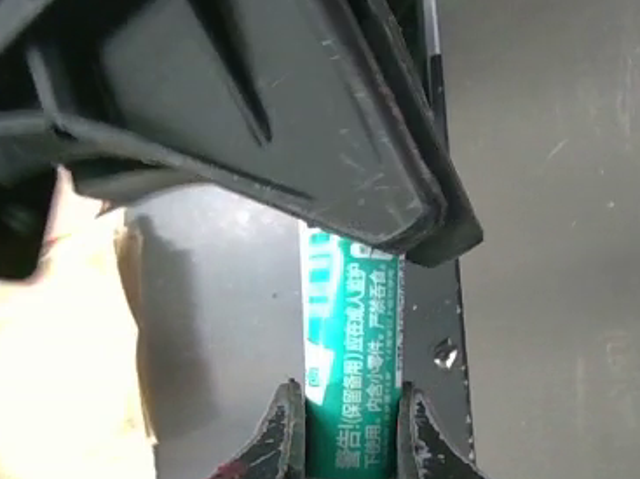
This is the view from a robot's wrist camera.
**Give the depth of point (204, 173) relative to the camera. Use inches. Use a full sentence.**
In this image, the depth of point (204, 173) is roughly 5.2 inches.

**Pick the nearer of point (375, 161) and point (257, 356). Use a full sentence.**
Measured from the camera, the closer of point (375, 161) and point (257, 356) is point (375, 161).

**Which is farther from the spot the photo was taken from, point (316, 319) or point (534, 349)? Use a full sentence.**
Between point (534, 349) and point (316, 319), the one that lies farther from the camera is point (534, 349).

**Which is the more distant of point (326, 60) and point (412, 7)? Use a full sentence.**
Of the pair point (326, 60) and point (412, 7), the one farther out is point (412, 7).

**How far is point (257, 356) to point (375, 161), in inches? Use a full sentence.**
The actual distance between point (257, 356) and point (375, 161) is close to 17.2 inches.

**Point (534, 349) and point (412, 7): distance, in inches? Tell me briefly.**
Straight-line distance, point (534, 349) to point (412, 7): 10.2 inches.

